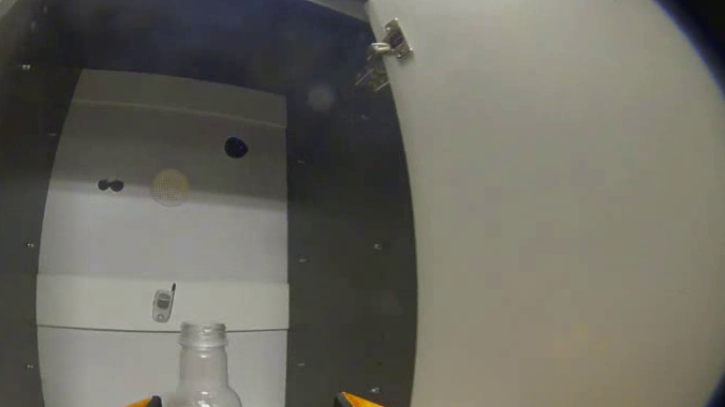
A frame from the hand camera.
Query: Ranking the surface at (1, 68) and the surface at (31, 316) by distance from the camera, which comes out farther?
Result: the surface at (31, 316)
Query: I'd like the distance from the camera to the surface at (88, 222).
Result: 13.0 inches
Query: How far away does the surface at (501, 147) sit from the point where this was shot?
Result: 9.0 inches
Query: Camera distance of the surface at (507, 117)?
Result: 8.8 inches
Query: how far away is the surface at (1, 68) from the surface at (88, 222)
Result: 10.6 inches
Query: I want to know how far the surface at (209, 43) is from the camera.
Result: 14.9 inches
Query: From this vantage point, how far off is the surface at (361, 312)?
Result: 12.7 inches
